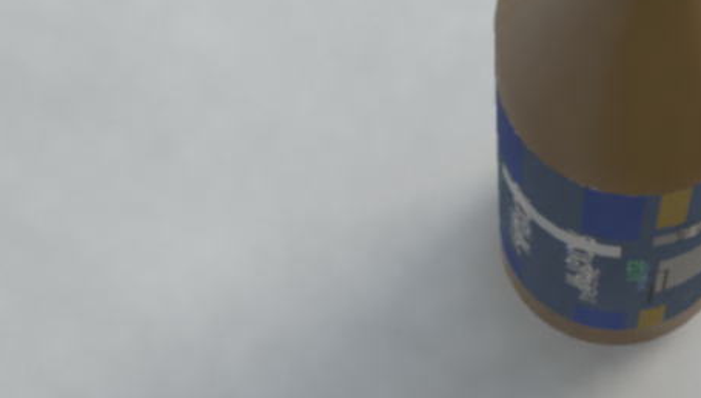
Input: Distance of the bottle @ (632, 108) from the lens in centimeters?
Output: It's about 41.8 centimetres away.
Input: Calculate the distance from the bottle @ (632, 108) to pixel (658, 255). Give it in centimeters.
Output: That's roughly 7.6 centimetres.
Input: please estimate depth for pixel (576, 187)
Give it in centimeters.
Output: 45.1 centimetres or so.
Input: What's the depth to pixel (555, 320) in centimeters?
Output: About 55.0 centimetres from the camera.
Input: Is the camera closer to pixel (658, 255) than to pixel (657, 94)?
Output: no
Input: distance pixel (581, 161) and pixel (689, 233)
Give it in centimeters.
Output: Best guess: 5.4 centimetres.
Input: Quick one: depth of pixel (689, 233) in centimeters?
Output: 47.7 centimetres, roughly.
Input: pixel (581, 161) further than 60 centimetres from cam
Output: no
